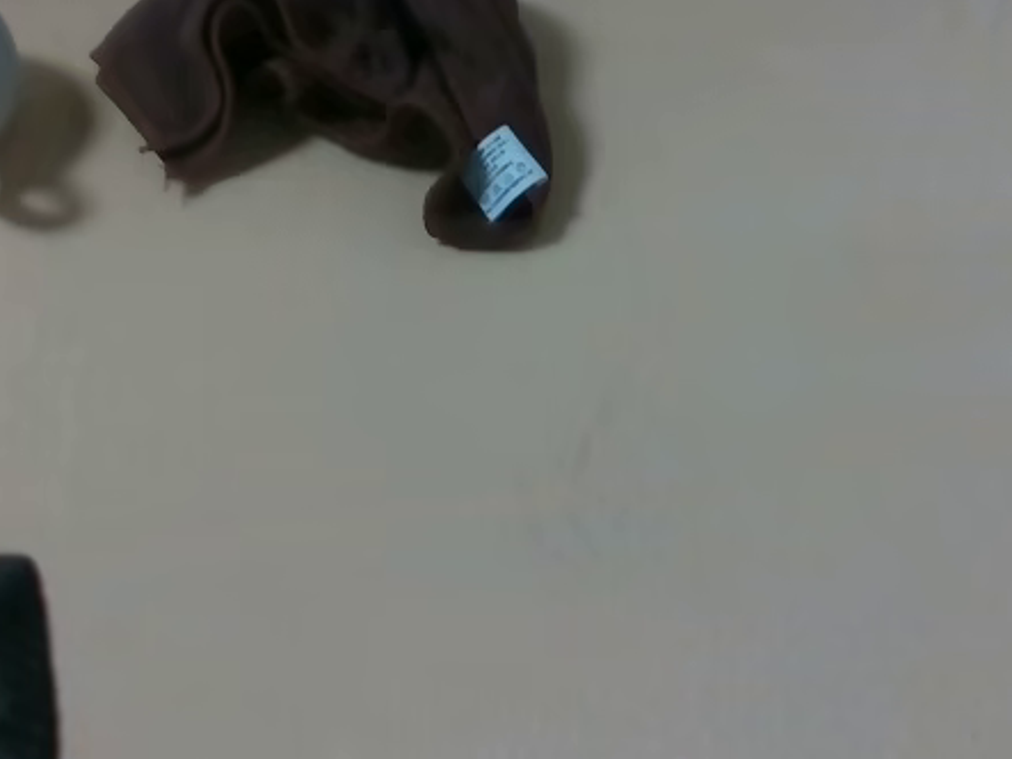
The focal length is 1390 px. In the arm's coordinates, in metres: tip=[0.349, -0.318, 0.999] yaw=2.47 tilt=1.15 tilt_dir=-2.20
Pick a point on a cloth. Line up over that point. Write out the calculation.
Cloth: at (339, 46)
Going straight down, the gripper lands: below the image
Error right in the image ≈ -0.084 m
Error up in the image ≈ 0.364 m
Image right, in the arm's axes = (cos(yaw), sin(yaw)) = (cos(2.47), sin(2.47)) = (-0.783, 0.622)
Image up, in the arm's axes = (-sin(yaw), cos(yaw)) = (-0.622, -0.783)
Move = error right × image right + error up × image up = -0.084 × (-0.783, 0.622) + 0.364 × (-0.622, -0.783) = (-0.161, -0.337) m
New position = tip + move = (0.349, -0.318) + (-0.161, -0.337) = (0.188, -0.655) m
Length of the move = √((-0.161)² + (-0.337)²) = 0.373 m
Lined up before the move (within 0.02 m)? 0.373 ≥ 0.02, so no
